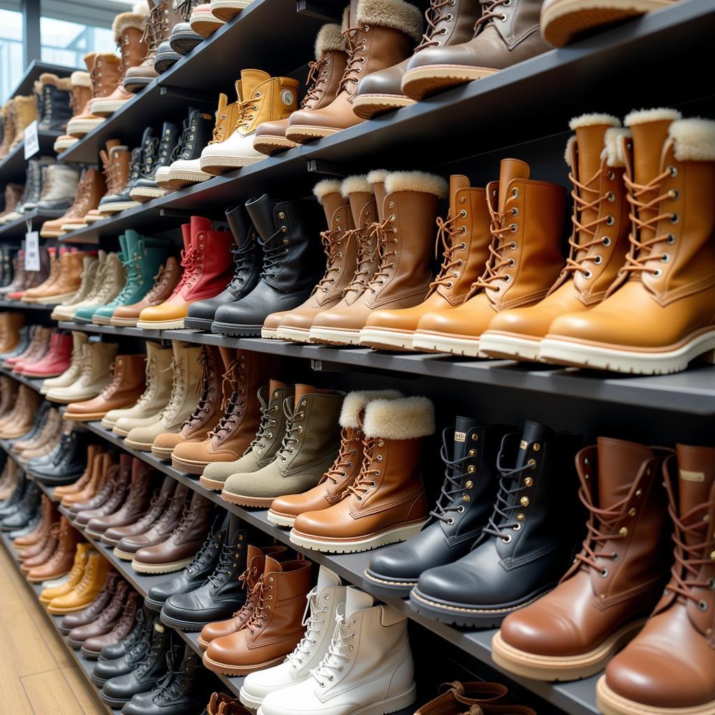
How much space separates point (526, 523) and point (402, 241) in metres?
0.69

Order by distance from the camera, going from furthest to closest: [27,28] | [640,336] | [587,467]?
[27,28] → [587,467] → [640,336]

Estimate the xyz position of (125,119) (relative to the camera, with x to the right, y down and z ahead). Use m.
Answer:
(-1.02, -1.05, 3.09)

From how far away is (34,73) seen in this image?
4797 mm

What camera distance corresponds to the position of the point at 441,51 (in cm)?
122

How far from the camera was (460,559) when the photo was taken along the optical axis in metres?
1.24

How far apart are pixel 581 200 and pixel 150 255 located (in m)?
2.39

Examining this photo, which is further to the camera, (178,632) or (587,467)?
(178,632)

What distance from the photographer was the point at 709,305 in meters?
1.03

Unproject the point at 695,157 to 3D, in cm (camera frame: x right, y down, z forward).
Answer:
(47, -28, 97)

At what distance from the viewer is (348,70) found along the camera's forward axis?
173 centimetres

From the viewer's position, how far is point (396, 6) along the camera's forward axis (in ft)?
5.32

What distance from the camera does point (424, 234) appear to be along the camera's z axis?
63.3 inches

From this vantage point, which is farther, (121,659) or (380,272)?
(121,659)

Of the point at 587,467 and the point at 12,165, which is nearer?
the point at 587,467

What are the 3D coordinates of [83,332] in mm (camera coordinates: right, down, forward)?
(-1545, -144, 3953)

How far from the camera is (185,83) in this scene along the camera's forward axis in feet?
8.57

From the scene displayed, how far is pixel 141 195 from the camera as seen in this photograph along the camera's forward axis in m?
2.66

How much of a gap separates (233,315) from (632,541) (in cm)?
123

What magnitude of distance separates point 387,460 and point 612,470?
0.61 m

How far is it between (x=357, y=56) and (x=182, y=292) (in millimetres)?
1151

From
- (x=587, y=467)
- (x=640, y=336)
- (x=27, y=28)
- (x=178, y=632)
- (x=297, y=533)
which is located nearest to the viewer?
(x=640, y=336)

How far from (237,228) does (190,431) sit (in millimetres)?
739
